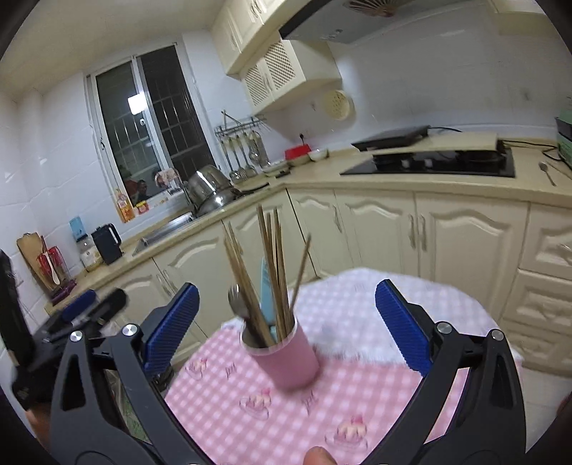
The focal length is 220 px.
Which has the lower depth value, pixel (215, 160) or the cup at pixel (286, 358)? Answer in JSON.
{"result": "cup at pixel (286, 358)"}
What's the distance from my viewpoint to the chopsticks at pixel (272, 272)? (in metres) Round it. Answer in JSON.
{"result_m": 0.29}
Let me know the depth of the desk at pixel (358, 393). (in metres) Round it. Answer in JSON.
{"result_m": 0.22}
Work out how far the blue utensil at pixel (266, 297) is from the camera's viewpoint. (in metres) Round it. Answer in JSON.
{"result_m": 0.30}
